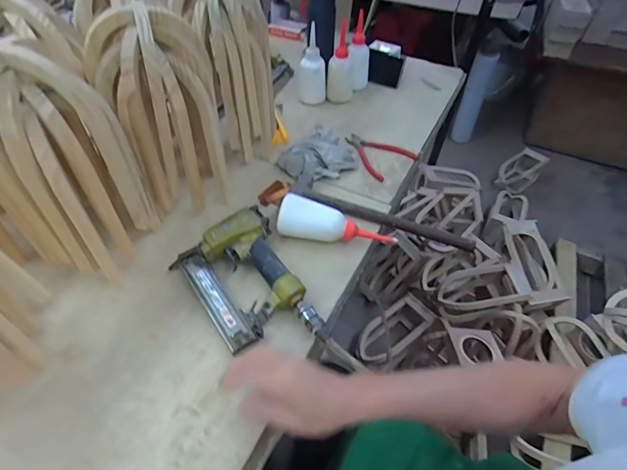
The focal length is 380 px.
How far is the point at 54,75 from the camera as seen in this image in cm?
38.3

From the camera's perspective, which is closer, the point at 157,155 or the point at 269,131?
the point at 157,155

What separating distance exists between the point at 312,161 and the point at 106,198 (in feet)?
1.16

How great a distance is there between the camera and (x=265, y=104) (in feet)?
2.25

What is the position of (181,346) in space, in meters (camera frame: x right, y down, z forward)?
(-0.167, 0.140, 0.482)

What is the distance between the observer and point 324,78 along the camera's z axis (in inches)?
34.97

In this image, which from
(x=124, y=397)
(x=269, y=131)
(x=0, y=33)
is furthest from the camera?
(x=269, y=131)

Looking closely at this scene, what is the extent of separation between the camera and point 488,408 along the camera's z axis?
0.37 meters

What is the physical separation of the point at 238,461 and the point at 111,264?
0.995ft

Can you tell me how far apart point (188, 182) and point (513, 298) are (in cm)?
93.3

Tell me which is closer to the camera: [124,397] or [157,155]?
[124,397]

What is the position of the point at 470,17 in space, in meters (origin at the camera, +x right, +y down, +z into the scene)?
(0.598, -0.828, 1.456)

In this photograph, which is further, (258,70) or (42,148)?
(258,70)

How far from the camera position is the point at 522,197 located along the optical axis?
1.62 metres

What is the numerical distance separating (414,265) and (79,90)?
3.644 ft

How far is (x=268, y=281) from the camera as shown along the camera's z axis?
52.6 centimetres

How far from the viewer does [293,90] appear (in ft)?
2.94

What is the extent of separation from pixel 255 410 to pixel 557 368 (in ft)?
0.99

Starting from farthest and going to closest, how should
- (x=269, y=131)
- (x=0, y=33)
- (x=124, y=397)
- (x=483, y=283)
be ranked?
(x=483, y=283) → (x=269, y=131) → (x=0, y=33) → (x=124, y=397)

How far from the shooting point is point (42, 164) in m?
0.40

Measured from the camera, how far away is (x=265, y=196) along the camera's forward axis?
68.0 centimetres

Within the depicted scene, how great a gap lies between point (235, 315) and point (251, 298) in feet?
0.13

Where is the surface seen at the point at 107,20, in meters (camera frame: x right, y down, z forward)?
(-0.254, -0.265, 0.470)
